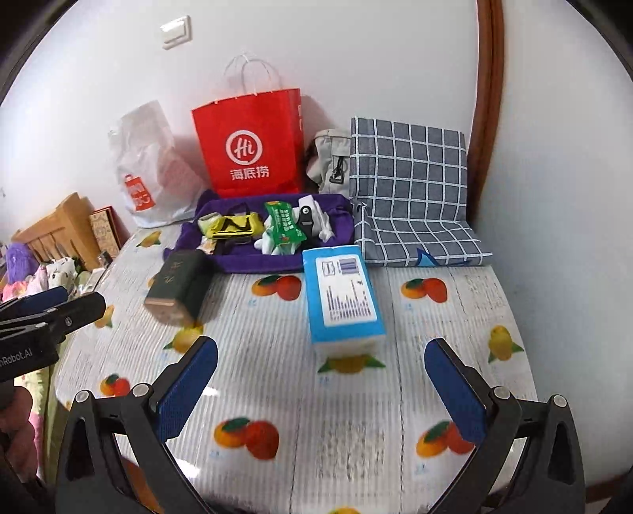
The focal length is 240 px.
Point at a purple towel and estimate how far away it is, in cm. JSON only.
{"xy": [242, 259], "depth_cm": 40.0}
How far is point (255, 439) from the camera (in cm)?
23.2
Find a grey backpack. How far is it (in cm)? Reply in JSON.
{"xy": [328, 150], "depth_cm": 49.8}
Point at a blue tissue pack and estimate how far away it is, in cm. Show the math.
Pixel: (343, 314)
Edges: (307, 304), (375, 297)
Apparent size = √((375 − 307)² + (304 − 297)²) = 68 px
Actual size ≈ 8.6 cm
Depth = focal length × actual size ÷ apparent size = 240 × 8.6 ÷ 68 = 30.4 cm
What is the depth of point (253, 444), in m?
0.227
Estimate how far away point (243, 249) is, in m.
0.462
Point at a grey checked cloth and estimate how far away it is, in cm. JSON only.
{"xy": [407, 172], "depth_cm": 45.0}
